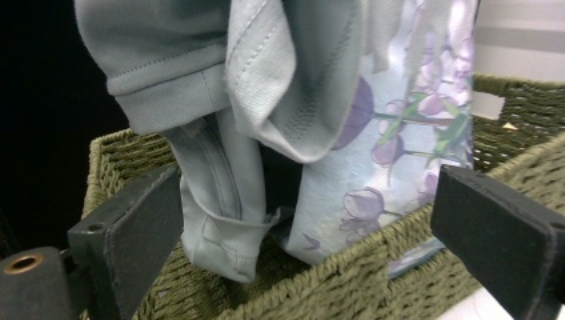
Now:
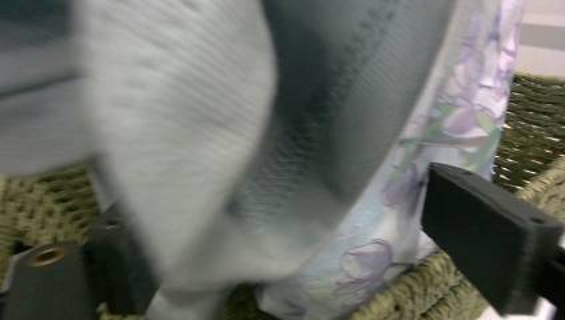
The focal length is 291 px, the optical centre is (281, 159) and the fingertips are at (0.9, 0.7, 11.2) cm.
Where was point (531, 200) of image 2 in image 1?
[501, 176]
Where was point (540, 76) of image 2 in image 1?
[539, 82]
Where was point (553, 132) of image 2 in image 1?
[554, 132]
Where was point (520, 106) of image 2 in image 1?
[524, 108]
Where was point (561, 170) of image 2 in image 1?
[530, 154]
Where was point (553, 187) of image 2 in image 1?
[526, 169]
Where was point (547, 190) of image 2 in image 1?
[517, 169]
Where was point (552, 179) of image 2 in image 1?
[521, 160]
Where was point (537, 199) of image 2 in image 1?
[507, 175]
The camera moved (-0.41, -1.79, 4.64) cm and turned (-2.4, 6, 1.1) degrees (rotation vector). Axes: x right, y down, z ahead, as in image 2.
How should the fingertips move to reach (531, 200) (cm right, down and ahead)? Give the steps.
Same point in image 1: (501, 176)
Lens distortion: small
Corrected for the turn = (501, 176) rotated by (2.4, -6, -1.1) degrees = (456, 159)
Parallax in x = 456 − 531 = -75 px
Pixels from centre = 456 − 281 = 175 px
Depth = (focal length × move right − pixels from centre × move ahead) / parallax = (291 × (-0.41) − 175 × 4.64) / (-75) = (-119.31 − 812) / (-75) = -931.31 / (-75) = 12.4 cm
Right of the camera = (x − centre x) × depth / focal length = (531 − 281) × 12.4 / 291 = 10.7 cm
Down from the camera = (y − centre y) × depth / focal length = (200 − 159) × 12.4 / 291 = 1.7 cm
From the fingertips = (right, down, depth) − fingertips = (10.7, 1.7, 12.4) − (0.9, 0.7, 11.2) = (9.8, 1.0, 1.2) cm
Between the fingers? no
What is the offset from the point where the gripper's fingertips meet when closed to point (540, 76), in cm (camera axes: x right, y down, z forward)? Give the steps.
Same point in image 1: (539, 82)
Lens distortion: small
Corrected for the turn = (539, 82) rotated by (2.4, -6, -1.1) degrees = (490, 71)
Parallax in x = 490 − 540 = -50 px
Pixels from centre = 490 − 281 = 209 px
Depth = (focal length × move right − pixels from centre × move ahead) / parallax = (291 × (-0.41) − 209 × 4.64) / (-50) = (-119.31 − 969.76) / (-50) = -1089.07 / (-50) = 21.8 cm
Right of the camera ≈ 19.6 cm
Down from the camera ≈ -6.3 cm
From the fingertips = (right, down, depth) − fingertips = (19.6, -6.3, 21.8) − (0.9, 0.7, 11.2) = (18.7, -7.0, 10.6) cm
Between the fingers? no
